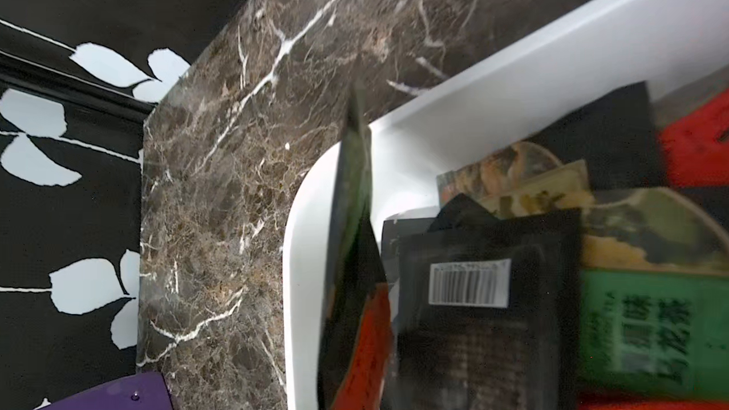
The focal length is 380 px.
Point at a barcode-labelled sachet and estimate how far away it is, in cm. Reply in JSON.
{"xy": [466, 283], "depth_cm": 14.0}
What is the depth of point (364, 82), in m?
0.261
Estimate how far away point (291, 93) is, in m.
0.319
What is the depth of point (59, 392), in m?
0.503
